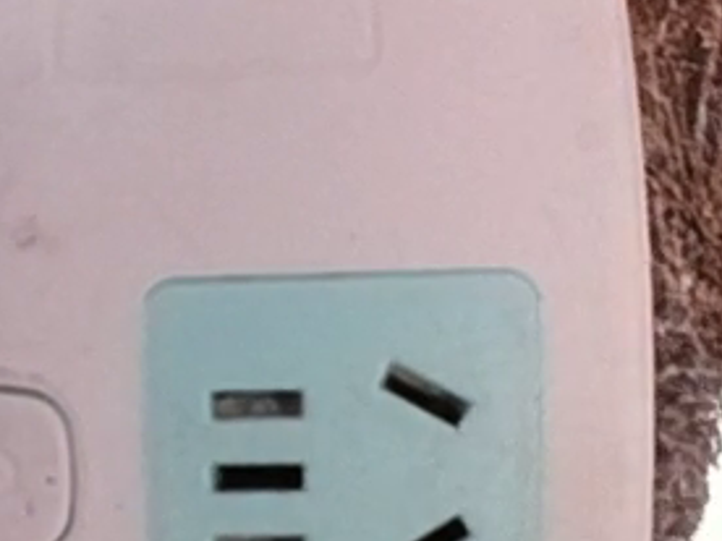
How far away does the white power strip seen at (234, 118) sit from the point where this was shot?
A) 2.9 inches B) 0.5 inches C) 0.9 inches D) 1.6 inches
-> A)
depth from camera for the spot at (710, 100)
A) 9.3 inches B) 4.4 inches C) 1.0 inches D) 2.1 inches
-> B)
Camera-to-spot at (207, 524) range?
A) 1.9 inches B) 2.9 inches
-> B)
